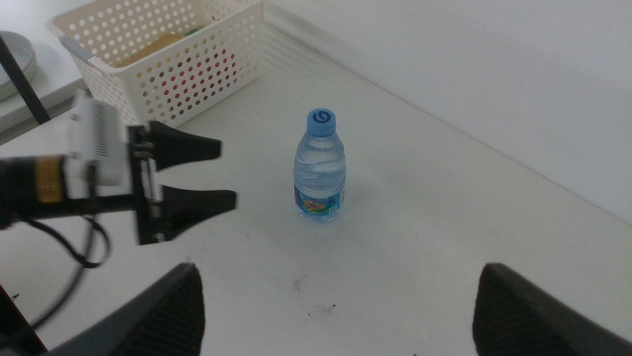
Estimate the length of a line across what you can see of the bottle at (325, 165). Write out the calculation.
True span ≈ 5.8 cm
Edge pixels: (294, 165), (345, 165)
Span in pixels = 345 - 294 = 51 px
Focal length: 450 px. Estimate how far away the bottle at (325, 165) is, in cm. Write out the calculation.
Distance from the camera = focal length × true span / span in pixels = 450 × 5.8 / 51 = 51.2 cm
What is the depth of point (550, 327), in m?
0.08
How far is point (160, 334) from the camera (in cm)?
9.2
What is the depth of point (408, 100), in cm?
75.4
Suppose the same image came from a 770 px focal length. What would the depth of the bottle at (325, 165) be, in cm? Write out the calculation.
Distance from the camera = focal length × true span / span in pixels = 770 × 5.8 / 51 = 87.6 cm
